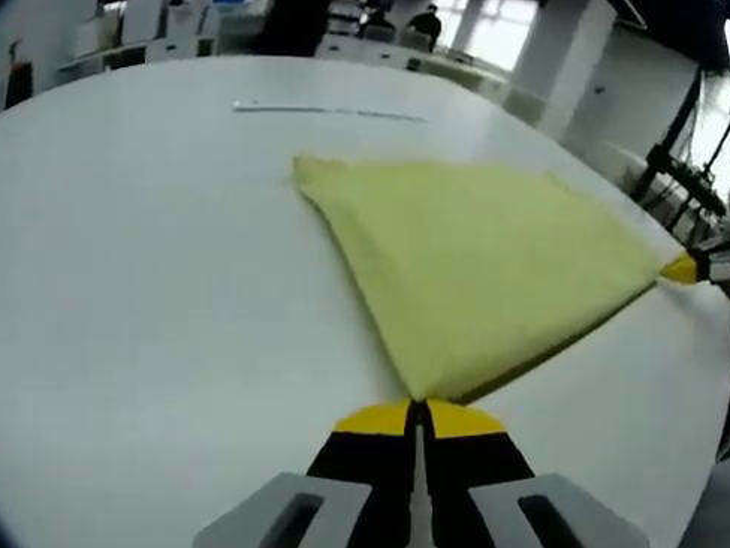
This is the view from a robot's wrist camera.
[request] Distance of the point at <261, 419> from the lens in m?
[reply] around 0.115 m
[request] quick q: the point at <509, 384> farther from cam than the point at <639, 107>?
[reply] no
[request] Seen from the camera, which is farther off, the point at <177, 319> or the point at <627, 41>?
[reply] the point at <627, 41>
[request] How far is the point at <261, 419> from the point at <177, 319> in m?
[reply] around 0.067 m
[request] Let me know the depth of the point at <654, 399>. In m, please.
[reply] around 0.139 m
